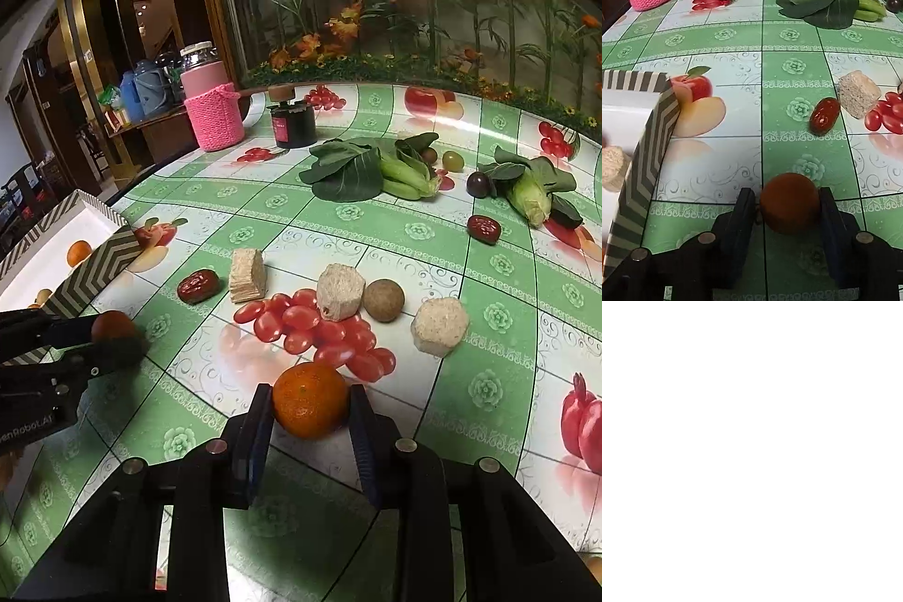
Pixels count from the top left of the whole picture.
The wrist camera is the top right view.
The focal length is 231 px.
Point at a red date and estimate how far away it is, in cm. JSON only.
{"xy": [825, 121], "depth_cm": 14.6}
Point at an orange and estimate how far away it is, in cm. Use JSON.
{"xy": [789, 203], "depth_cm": 10.2}
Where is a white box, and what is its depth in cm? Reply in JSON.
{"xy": [643, 165], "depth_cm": 11.0}
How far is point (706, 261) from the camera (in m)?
0.069
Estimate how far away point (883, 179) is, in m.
0.139
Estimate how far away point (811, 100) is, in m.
0.174
